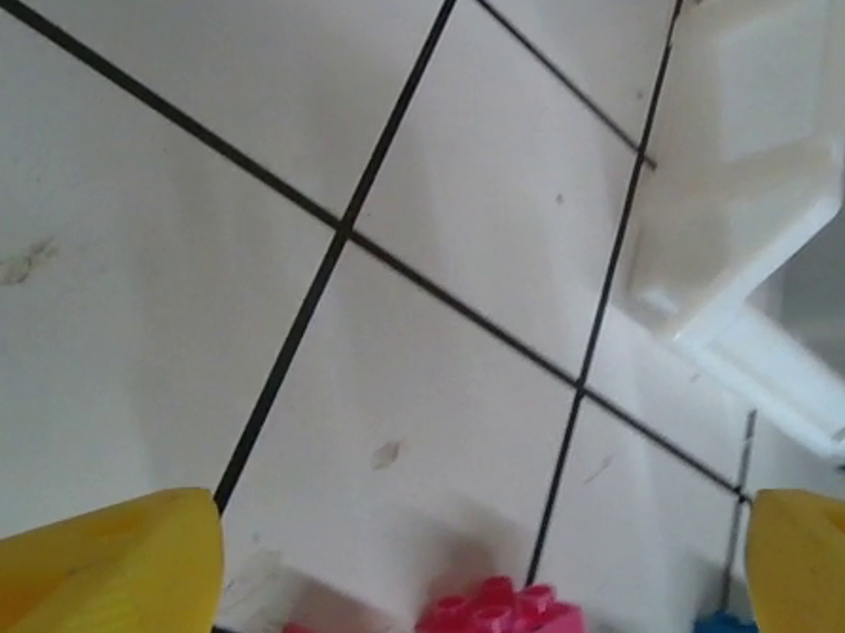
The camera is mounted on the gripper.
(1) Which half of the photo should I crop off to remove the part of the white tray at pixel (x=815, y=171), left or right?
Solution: right
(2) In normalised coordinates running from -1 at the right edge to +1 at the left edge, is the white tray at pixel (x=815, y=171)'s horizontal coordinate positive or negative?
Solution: negative
